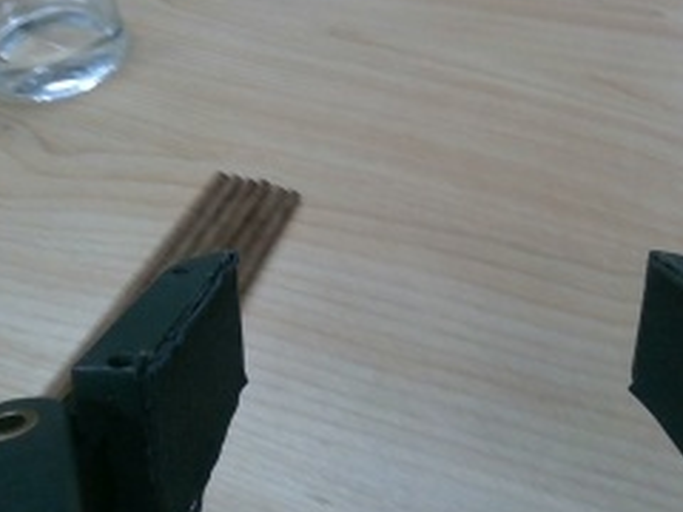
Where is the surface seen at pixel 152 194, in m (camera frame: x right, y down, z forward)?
(-0.067, -0.022, 0.225)

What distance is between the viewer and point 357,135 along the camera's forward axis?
0.24 m

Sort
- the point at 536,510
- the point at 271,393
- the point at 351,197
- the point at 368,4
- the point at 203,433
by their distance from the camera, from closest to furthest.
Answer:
1. the point at 203,433
2. the point at 536,510
3. the point at 271,393
4. the point at 351,197
5. the point at 368,4

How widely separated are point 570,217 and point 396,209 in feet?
0.19

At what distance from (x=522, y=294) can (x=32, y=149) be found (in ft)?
0.63

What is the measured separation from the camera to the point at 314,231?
0.684 ft

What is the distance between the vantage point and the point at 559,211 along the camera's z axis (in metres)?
0.20

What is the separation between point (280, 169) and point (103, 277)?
0.07m

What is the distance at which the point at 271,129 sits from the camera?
0.24 metres

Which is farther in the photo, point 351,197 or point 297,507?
point 351,197

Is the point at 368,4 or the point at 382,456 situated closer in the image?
the point at 382,456

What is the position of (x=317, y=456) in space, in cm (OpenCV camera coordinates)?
(-0.6, 5.2, 16.2)

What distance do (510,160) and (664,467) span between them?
0.12 m

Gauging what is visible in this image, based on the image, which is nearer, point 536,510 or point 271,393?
point 536,510

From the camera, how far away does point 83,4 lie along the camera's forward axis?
0.827ft

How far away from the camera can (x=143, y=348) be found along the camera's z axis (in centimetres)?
7.1

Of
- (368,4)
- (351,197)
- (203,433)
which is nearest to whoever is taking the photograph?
(203,433)

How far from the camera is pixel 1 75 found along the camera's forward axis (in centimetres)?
25.6

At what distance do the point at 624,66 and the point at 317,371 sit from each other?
0.603ft

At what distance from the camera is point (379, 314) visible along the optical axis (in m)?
0.19

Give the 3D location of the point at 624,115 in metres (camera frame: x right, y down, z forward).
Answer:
(0.110, -0.055, 0.232)

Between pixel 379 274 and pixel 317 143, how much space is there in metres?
0.07

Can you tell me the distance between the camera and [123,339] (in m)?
0.07
